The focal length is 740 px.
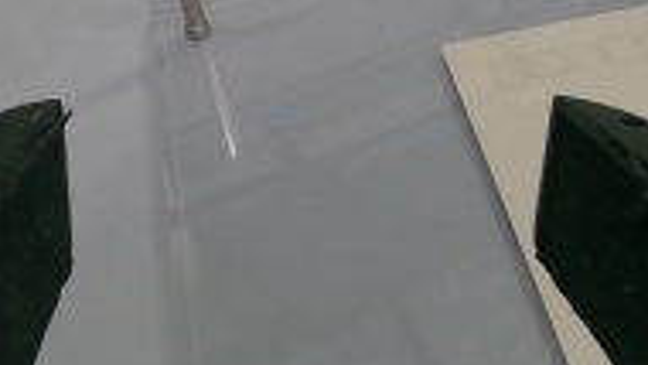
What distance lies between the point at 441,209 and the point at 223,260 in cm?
5.4

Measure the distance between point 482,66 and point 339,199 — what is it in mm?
58

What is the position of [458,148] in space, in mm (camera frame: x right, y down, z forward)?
(33, -9, 194)

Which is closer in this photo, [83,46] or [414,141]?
[414,141]

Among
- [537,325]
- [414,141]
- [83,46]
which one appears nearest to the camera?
[537,325]

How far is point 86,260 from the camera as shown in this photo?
18.3 cm

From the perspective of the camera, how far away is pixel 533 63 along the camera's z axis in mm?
208

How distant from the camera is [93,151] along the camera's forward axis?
0.665 ft

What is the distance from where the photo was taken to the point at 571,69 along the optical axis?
206mm

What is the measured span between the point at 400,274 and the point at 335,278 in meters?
0.01

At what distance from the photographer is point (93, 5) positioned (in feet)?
0.79

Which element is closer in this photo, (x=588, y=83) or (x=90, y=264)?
(x=90, y=264)

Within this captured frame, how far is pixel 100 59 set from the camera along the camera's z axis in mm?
224

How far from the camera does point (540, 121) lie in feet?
0.65

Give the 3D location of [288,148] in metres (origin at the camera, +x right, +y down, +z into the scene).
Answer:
(-0.010, -0.009, 0.199)

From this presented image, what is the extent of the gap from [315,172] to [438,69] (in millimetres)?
48

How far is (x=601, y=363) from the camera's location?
0.16 meters

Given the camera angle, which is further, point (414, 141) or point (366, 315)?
point (414, 141)

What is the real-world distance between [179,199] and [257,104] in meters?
0.04

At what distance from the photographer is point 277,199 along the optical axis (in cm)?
18.9

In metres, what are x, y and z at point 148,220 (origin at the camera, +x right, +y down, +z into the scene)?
(-0.046, 0.010, 0.189)

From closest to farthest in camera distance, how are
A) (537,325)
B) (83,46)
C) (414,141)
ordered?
(537,325) → (414,141) → (83,46)
